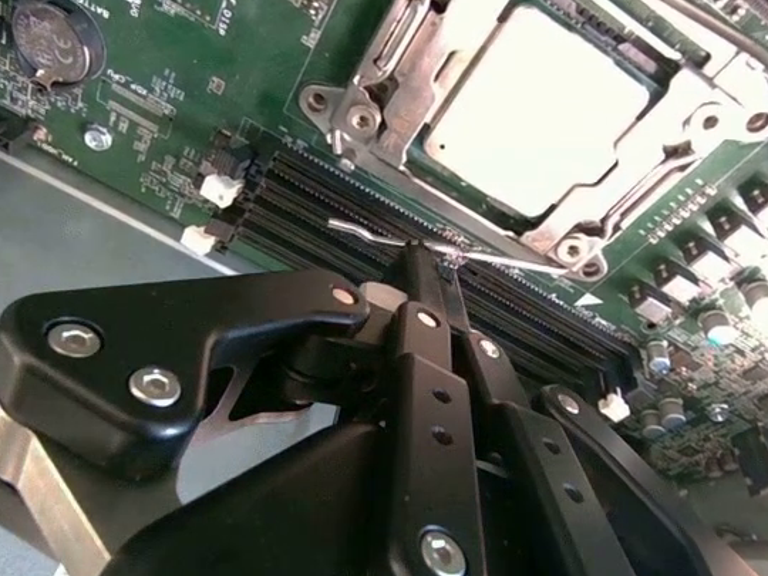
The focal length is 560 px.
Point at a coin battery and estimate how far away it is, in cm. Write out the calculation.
Location: (50, 37)
Opposite edges: (15, 50), (98, 29)
Size in the image = sqrt((98 - 15)^2 + (50 - 29)^2) = 86 px
True size: about 2.3 cm
Depth = focal length * true size / size in the image = 560 * 2.3 / 86 = 15.0 cm
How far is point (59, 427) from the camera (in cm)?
6.9
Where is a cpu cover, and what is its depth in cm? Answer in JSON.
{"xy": [393, 54], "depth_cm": 13.2}
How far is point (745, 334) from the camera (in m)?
0.18
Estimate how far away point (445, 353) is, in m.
0.11
